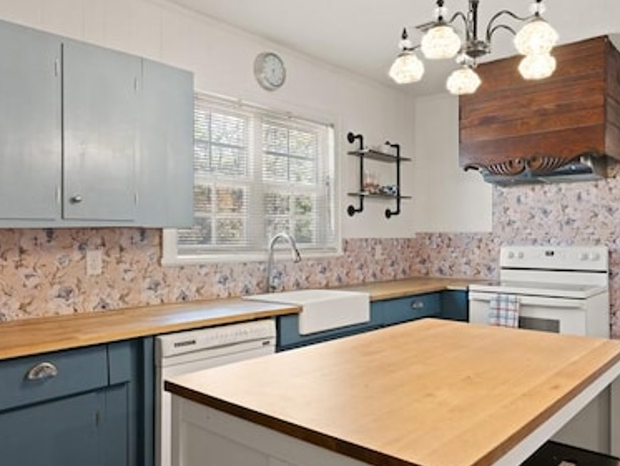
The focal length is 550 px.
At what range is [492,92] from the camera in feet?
12.0

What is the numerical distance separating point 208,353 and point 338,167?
2.01 m

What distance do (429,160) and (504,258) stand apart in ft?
3.59

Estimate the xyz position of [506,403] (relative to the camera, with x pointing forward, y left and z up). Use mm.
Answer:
(1188, -435, -377)

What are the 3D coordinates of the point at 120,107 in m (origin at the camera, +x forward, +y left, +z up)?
(2.39, 0.80, 0.53)

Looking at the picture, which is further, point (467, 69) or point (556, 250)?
point (556, 250)

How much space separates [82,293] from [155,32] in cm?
135

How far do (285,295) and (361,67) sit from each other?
1738mm

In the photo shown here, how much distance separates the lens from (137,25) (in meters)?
2.77

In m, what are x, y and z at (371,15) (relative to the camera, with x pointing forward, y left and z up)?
(2.97, -0.34, 1.16)

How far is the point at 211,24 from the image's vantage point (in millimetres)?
3102

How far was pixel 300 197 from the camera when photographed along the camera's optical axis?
374 cm

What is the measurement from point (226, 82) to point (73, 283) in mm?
1401

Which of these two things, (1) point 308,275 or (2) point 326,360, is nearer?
(2) point 326,360

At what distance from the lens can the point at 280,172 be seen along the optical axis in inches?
142

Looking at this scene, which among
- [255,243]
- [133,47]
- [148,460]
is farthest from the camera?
[255,243]

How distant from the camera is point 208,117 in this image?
316cm

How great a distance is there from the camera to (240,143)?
3341 mm

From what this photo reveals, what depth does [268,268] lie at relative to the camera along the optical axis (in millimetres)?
3384

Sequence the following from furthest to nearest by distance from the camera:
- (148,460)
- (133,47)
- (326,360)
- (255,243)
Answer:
(255,243) > (133,47) > (148,460) > (326,360)

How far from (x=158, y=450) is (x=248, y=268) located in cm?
134

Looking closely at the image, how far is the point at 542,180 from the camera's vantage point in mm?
3858
